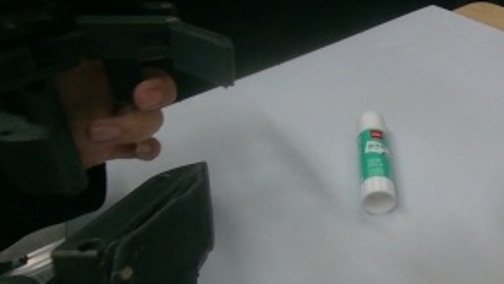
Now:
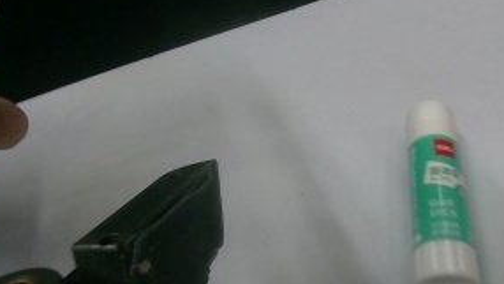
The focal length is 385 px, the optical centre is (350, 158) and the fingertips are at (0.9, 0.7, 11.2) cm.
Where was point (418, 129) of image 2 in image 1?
[362, 127]
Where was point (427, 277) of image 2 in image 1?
[367, 194]
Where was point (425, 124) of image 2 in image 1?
[366, 123]
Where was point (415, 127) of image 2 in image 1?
[360, 126]
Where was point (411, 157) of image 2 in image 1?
[358, 142]
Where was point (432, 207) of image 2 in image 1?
[369, 162]
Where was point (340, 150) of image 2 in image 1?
[317, 146]
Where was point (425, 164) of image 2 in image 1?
[365, 143]
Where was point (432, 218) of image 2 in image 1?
[369, 167]
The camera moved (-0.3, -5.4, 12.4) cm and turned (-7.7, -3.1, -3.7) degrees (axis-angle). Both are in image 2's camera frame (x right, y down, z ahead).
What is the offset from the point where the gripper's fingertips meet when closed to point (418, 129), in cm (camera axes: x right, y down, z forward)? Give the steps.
In image 1: (362, 127)
Lens distortion: small
Corrected for the turn = (362, 127) rotated by (7.7, 3.1, 3.7) degrees = (387, 75)
Shift in y = 75 - 129 = -54 px
Pixels from centre = 75 - 158 = -83 px
Depth = (focal length * move down - pixels from centre * move ahead) / shift = (385 * (-5.4) - (-83) * 12.4) / (-54) = (-2079 - (-1029.2)) / (-54) = -1049.8 / (-54) = 19.4 cm
Right of the camera = (x - centre x) * depth / focal length = (418 - 350) * 19.4 / 385 = 3.4 cm
Down from the camera = (y - centre y) * depth / focal length = (129 - 158) * 19.4 / 385 = -1.5 cm
From the fingertips = (right, down, depth) - fingertips = (3.4, -1.5, 19.4) - (0.9, 0.7, 11.2) = (2.5, -2.2, 8.2) cm
Between the fingers? no
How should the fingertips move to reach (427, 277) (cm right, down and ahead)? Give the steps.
In image 1: (367, 194)
Lens distortion: small
Corrected for the turn = (367, 194) rotated by (7.7, 3.1, 3.7) degrees = (387, 144)
Shift in y = 144 - 277 = -133 px
Pixels from centre = 144 - 158 = -14 px
Depth = (focal length * move down - pixels from centre * move ahead) / shift = (385 * (-5.4) - (-14) * 12.4) / (-133) = (-2079 - (-173.6)) / (-133) = -1905.4 / (-133) = 14.3 cm
Right of the camera = (x - centre x) * depth / focal length = (427 - 350) * 14.3 / 385 = 2.9 cm
Down from the camera = (y - centre y) * depth / focal length = (277 - 158) * 14.3 / 385 = 4.4 cm
From the fingertips = (right, down, depth) - fingertips = (2.9, 4.4, 14.3) - (0.9, 0.7, 11.2) = (2.0, 3.7, 3.1) cm
Between the fingers? no
